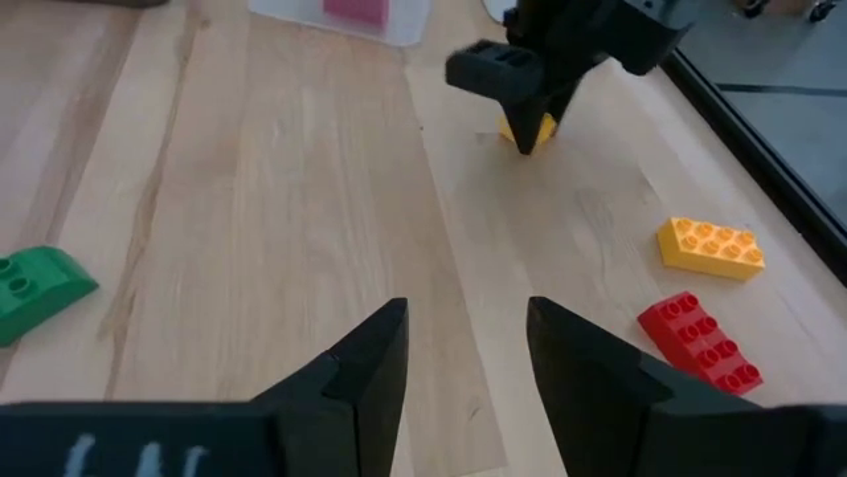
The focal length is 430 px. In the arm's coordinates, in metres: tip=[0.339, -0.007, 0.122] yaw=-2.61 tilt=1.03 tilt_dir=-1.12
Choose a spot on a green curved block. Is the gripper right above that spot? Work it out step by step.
Green curved block: at (45, 280)
Going straight down, the gripper lands at: (415, 435)
Gap right in the image ≈ -0.180 m
Gap up in the image ≈ 0.056 m
Image right, in the arm's axes = (cos(yaw), sin(yaw)) = (cos(-2.61), sin(-2.61)) = (-0.862, -0.507)
Image up, in the arm's axes = (-sin(yaw), cos(yaw)) = (0.507, -0.862)
Move = gap right × image right + gap up × image up = -0.180 × (-0.862, -0.507) + 0.056 × (0.507, -0.862) = (0.184, 0.043) m
Target = tip + move = (0.339, -0.007) + (0.184, 0.043) = (0.523, 0.036) m
Length of the move = √(0.184² + 0.043²) = 0.189 m
Lined up (within 0.02 m)? 0.189 ≥ 0.02, so no
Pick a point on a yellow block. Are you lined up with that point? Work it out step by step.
Yellow block: at (710, 249)
Going straight down, the gripper lands at: (415, 435)
Gap right in the image ≈ 0.192 m
Gap up in the image ≈ 0.117 m
Image right, in the arm's axes = (cos(yaw), sin(yaw)) = (cos(-2.61), sin(-2.61)) = (-0.862, -0.507)
Image up, in the arm's axes = (-sin(yaw), cos(yaw)) = (0.507, -0.862)
Move = gap right × image right + gap up × image up = 0.192 × (-0.862, -0.507) + 0.117 × (0.507, -0.862) = (-0.106, -0.198) m
Target = tip + move = (0.339, -0.007) + (-0.106, -0.198) = (0.233, -0.205) m
Length of the move = √((-0.106)² + (-0.198)²) = 0.225 m
Lined up (within 0.02 m)? 0.225 ≥ 0.02, so no
